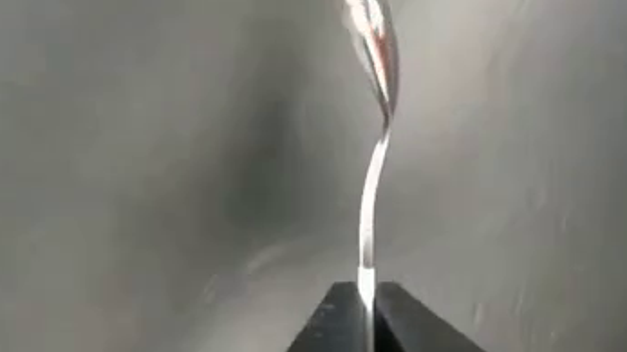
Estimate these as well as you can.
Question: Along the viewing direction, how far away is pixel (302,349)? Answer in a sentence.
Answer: It's about 7.5 cm away.

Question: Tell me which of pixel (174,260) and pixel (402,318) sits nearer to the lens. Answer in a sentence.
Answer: Pretty sure it's pixel (402,318).

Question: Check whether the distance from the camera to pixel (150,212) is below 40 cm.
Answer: Yes.

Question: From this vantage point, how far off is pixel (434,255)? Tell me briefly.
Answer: 18.0 cm or so.

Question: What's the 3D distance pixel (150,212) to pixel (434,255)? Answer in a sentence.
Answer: I get 8.6 cm.

